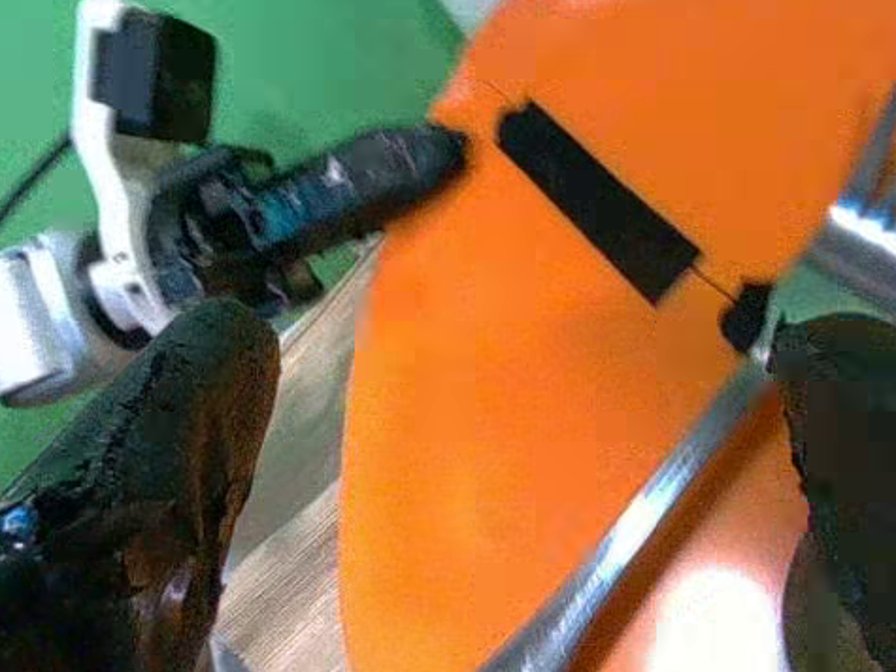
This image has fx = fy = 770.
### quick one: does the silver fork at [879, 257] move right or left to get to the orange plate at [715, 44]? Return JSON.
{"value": "left"}

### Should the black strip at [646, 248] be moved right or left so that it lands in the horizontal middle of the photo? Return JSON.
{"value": "left"}

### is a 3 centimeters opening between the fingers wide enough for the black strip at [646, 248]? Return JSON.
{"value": true}

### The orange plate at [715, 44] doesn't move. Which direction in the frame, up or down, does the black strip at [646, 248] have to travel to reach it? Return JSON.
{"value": "up"}

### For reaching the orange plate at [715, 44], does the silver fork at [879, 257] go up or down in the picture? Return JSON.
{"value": "up"}

